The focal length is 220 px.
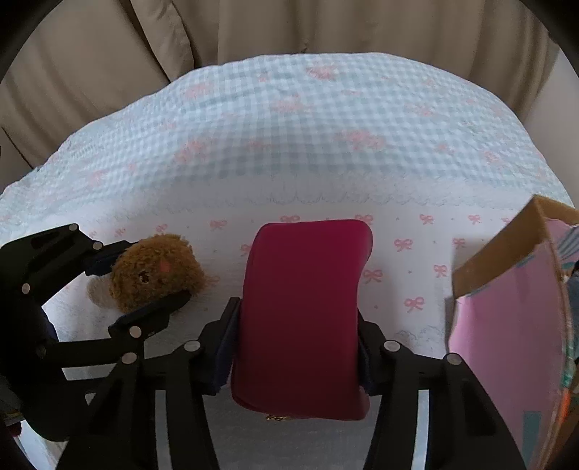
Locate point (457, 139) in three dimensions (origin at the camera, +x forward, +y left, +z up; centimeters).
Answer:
(21.4, -22.7, 14.2)

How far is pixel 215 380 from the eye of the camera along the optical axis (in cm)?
6.2

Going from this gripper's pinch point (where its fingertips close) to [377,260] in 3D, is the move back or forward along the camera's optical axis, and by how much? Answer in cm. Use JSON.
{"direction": "forward", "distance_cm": 2.6}

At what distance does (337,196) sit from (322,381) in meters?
0.15

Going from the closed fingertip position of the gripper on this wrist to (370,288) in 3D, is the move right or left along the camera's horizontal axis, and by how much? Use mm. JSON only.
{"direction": "right", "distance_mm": 55}

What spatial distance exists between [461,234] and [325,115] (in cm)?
20.2

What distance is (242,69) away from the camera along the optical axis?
0.916 ft

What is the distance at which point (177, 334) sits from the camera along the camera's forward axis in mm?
137

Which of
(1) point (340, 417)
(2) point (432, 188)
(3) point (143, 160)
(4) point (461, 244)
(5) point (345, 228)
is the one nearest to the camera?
(1) point (340, 417)

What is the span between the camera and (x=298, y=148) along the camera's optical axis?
8.43 inches

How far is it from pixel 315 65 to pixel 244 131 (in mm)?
183

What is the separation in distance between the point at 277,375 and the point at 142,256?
9.2 centimetres

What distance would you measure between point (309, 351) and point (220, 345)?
3.4cm

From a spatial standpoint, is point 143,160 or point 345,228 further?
point 143,160

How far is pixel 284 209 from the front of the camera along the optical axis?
18.1 cm

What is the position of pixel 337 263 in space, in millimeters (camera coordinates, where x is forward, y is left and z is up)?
(94, -20, -8)

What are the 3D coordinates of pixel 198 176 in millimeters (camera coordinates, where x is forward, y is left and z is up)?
(208, 94, 68)

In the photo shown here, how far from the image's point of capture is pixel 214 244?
0.17 meters

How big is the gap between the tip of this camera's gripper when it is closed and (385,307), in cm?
6.6

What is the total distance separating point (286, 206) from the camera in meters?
0.18

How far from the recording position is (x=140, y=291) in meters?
0.10

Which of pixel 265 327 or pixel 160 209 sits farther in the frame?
pixel 160 209

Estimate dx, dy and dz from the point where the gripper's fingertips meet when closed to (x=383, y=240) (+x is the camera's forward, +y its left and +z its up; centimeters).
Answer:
(3.3, -7.1, 3.9)

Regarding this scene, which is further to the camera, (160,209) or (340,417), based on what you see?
(160,209)

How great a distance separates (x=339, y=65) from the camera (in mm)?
271

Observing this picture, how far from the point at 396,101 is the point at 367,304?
0.936ft

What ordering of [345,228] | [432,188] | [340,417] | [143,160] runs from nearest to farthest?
[340,417] < [345,228] < [432,188] < [143,160]
